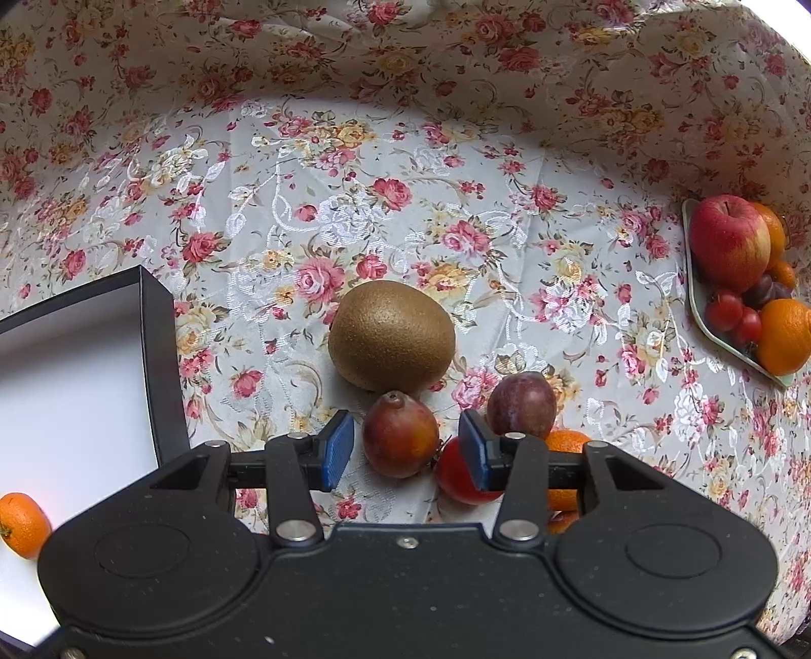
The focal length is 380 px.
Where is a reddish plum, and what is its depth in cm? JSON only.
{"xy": [401, 435], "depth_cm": 14.9}
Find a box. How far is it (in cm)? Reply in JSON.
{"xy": [161, 355], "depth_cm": 14.6}
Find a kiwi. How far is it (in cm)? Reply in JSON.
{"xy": [392, 335], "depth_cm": 15.1}
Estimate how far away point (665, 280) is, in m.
0.23
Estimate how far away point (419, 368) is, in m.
0.16
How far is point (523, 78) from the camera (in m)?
0.22
